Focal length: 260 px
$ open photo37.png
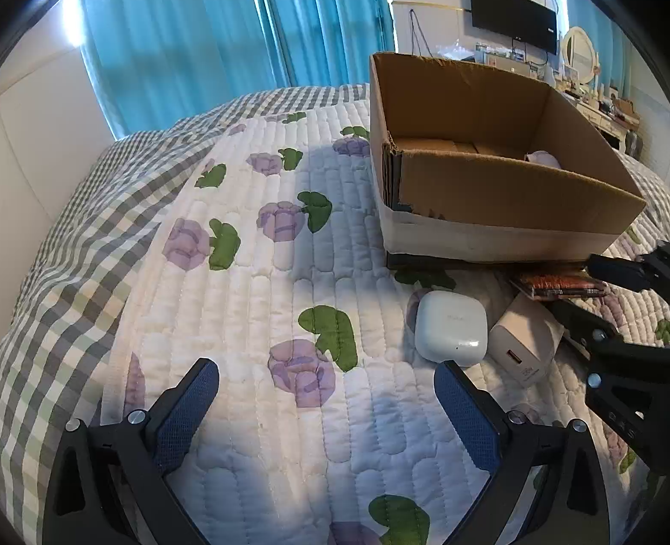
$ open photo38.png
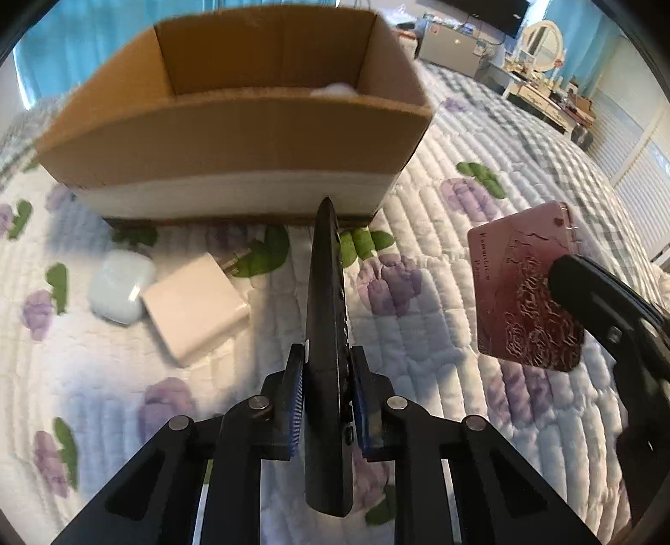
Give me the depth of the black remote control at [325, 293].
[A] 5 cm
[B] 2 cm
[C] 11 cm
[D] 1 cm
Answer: [C] 11 cm
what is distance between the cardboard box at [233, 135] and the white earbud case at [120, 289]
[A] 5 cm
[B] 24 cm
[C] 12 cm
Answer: [C] 12 cm
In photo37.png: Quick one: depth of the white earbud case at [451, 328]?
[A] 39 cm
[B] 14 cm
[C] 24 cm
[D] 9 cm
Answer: [B] 14 cm
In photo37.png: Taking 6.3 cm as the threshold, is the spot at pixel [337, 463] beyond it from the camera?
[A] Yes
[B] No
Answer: [A] Yes
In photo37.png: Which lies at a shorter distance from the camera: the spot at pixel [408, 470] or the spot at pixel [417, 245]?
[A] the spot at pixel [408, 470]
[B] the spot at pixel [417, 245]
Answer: [A] the spot at pixel [408, 470]
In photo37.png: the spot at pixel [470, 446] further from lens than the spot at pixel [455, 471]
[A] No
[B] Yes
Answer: [A] No
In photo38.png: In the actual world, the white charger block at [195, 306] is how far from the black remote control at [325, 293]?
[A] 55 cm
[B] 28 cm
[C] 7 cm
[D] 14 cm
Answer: [C] 7 cm
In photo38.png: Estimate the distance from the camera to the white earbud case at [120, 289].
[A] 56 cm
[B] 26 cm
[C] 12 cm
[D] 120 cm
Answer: [C] 12 cm
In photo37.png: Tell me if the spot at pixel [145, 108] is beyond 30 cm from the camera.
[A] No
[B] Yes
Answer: [B] Yes
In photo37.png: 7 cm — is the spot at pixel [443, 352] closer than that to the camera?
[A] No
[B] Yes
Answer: [A] No
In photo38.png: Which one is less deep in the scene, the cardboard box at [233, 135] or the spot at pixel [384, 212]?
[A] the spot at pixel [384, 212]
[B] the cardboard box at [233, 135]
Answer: [B] the cardboard box at [233, 135]
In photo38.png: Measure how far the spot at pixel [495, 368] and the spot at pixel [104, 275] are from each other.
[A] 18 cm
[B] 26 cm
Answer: [B] 26 cm
